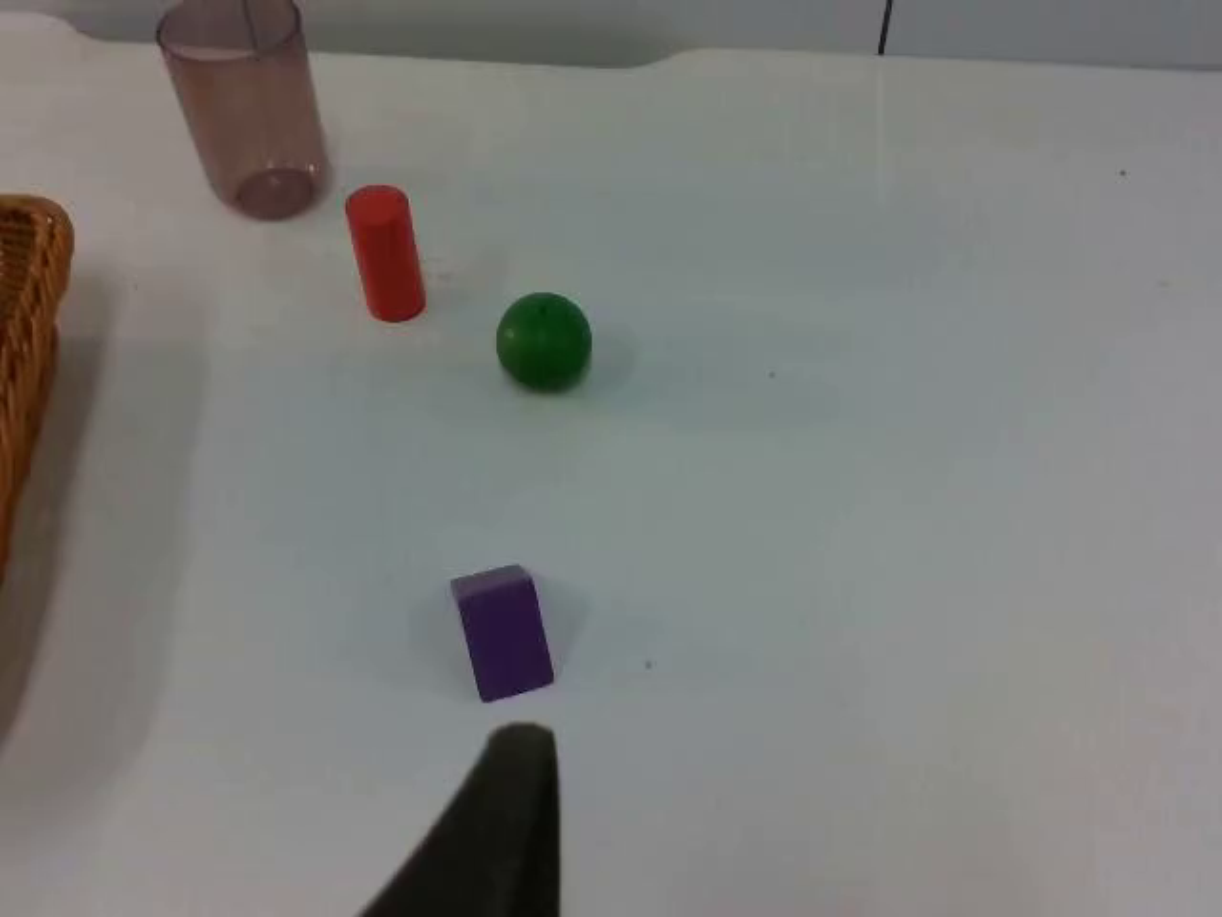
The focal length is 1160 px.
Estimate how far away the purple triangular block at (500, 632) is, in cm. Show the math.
True size: about 2.9 cm
Endpoints: (466, 642), (543, 621)
Apparent size = sqrt((543 - 466)^2 + (642 - 621)^2) = 80 px
Distance from the camera = focal length * true size / apparent size = 1160 * 2.9 / 80 = 42.0 cm
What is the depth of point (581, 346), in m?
0.52
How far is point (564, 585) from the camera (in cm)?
46.7
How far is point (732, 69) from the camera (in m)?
0.71
